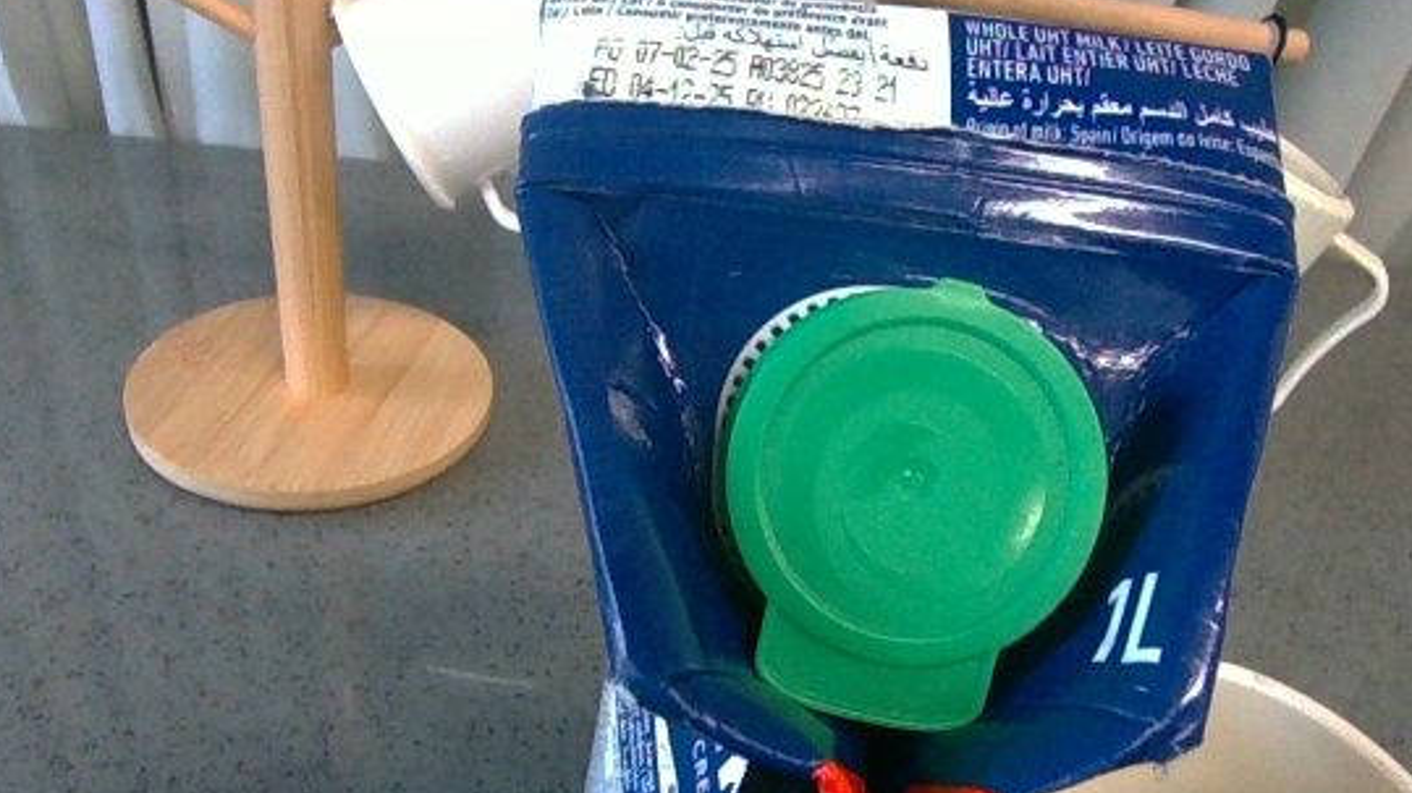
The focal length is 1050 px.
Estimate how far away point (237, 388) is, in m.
0.375
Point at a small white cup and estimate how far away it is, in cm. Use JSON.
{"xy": [438, 45], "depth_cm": 30.0}
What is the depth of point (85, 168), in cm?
51.4
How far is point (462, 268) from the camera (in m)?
0.502
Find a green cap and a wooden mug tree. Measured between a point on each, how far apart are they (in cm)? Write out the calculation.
Green cap: pixel (912, 490), depth ~ 7.7 cm
Wooden mug tree: pixel (299, 320), depth ~ 36.2 cm
Offset in the image plane ~ 17.2 cm
Depth offset = 36.2 - 7.7 = 28.5 cm
Distance = sqrt(offset in the image plane**2 + depth offset**2) = sqrt(17.2**2 + 28.5**2) = 33.3 cm
